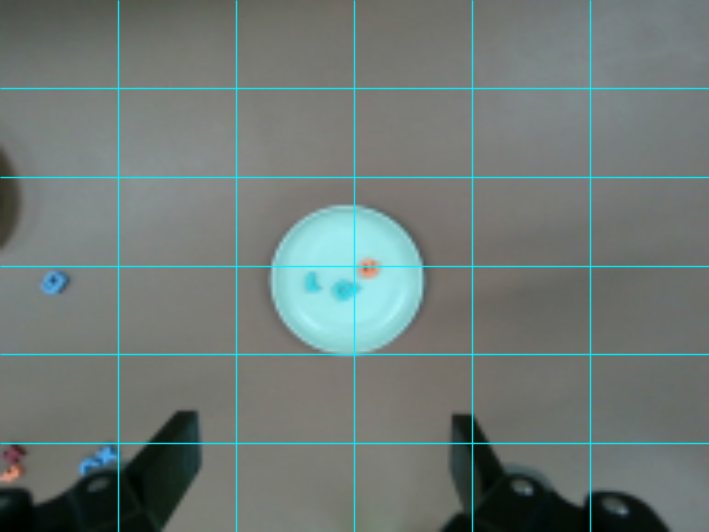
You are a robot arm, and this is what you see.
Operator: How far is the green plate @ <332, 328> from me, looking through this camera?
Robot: 59.3 centimetres
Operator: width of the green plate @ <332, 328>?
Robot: 20.0 centimetres
